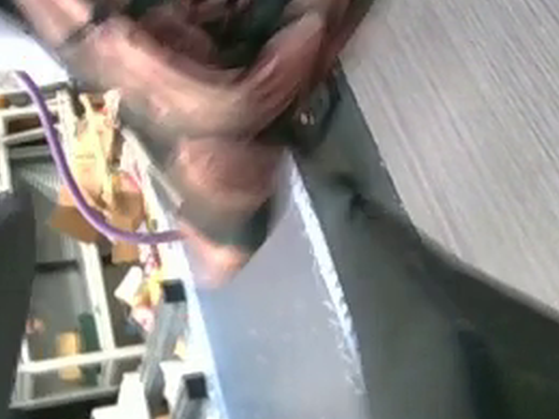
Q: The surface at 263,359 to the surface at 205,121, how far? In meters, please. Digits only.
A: 0.637
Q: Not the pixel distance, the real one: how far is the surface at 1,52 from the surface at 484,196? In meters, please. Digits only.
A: 0.296
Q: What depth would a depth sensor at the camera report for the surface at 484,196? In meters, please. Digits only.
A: 0.408
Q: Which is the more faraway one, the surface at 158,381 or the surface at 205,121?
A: surface at 158,381
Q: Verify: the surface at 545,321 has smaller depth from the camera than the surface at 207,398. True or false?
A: true
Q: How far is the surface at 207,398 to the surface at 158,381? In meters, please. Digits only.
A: 0.198
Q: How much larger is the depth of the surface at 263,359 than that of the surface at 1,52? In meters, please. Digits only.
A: 0.248
